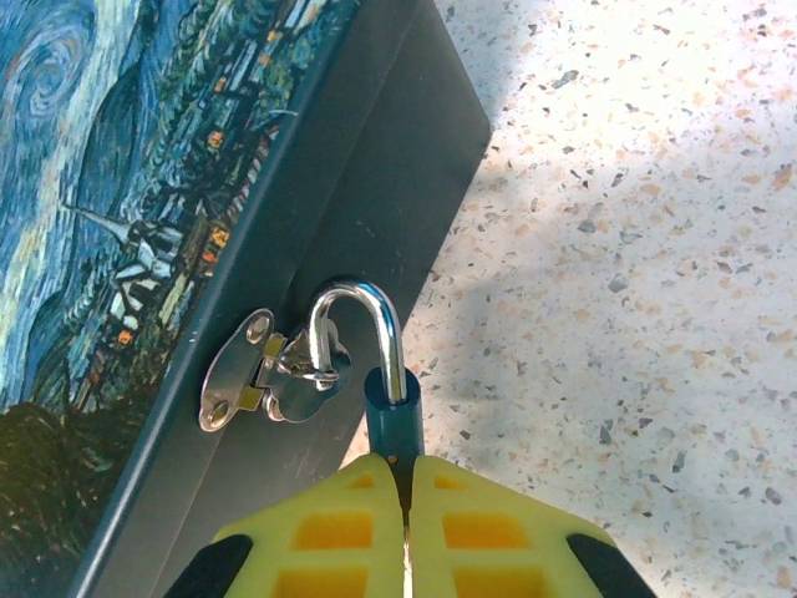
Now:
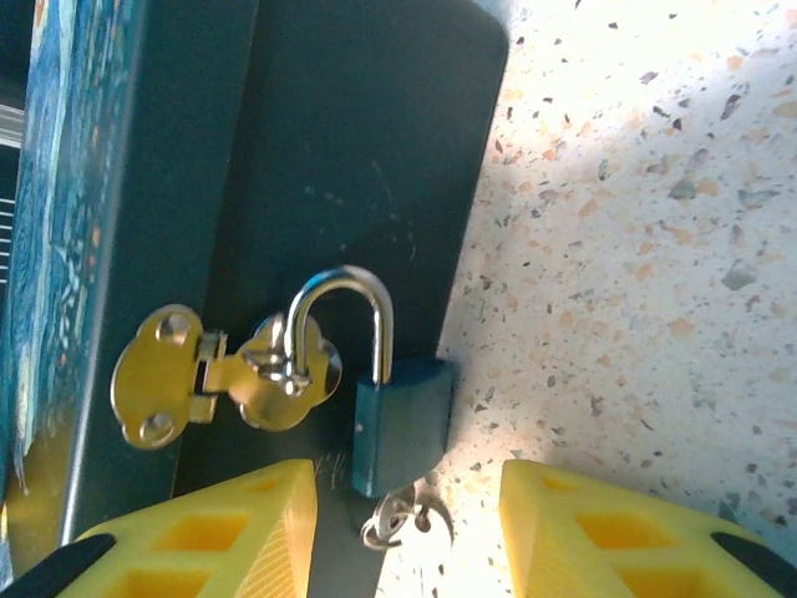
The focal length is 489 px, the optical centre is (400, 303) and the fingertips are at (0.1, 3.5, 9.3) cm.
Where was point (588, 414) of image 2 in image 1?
[514, 374]
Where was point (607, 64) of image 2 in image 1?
[541, 134]
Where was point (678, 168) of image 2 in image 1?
[584, 212]
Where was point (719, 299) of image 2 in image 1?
[606, 298]
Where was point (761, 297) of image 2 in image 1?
[630, 297]
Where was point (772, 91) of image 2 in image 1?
[640, 176]
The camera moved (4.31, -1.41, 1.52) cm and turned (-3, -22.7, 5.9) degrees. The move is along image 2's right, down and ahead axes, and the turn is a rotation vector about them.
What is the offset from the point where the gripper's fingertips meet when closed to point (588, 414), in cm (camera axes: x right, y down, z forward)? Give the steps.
In image 1: (514, 374)
Lens distortion: small
With the camera's turn undone = (514, 374) rotated by (3, 22.7, -5.9) degrees = (758, 334)
Disparity in x = 758 - 588 = 170 px
Pixels from centre = 758 - 400 = 358 px
Depth = (focal length * move right - pixels from centre * move ahead) / disparity = (489 * 4.31 - 358 * 1.52) / 170 = (2107.59 - 544.16) / 170 = 1563.43 / 170 = 9.2 cm
Right of the camera = (x - centre x) * depth / focal length = (588 - 400) * 9.2 / 489 = 3.5 cm
Down from the camera = (y - centre y) * depth / focal length = (414 - 303) * 9.2 / 489 = 2.1 cm
Offset = (right, down, depth) - fingertips = (3.5, 2.1, 9.2) - (0.1, 3.5, 9.3) = (3.4, -1.4, -0.1) cm
Would the fingertips close on that exact spot? maybe
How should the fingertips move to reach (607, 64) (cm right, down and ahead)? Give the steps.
In image 1: (541, 134)
Lens distortion: small
With the camera's turn undone = (541, 134) rotated by (3, 22.7, -5.9) degrees = (773, 34)
Disparity in x = 773 - 607 = 166 px
Pixels from centre = 773 - 400 = 373 px
Depth = (focal length * move right - pixels from centre * move ahead) / disparity = (489 * 4.31 - 373 * 1.52) / 166 = (2107.59 - 566.96) / 166 = 1540.63 / 166 = 9.3 cm
Right of the camera = (x - centre x) * depth / focal length = (607 - 400) * 9.3 / 489 = 3.9 cm
Down from the camera = (y - centre y) * depth / focal length = (64 - 303) * 9.3 / 489 = -4.5 cm
Offset = (right, down, depth) - fingertips = (3.9, -4.5, 9.3) - (0.1, 3.5, 9.3) = (3.8, -8.0, 0.0) cm
Would the fingertips close on that exact spot? no
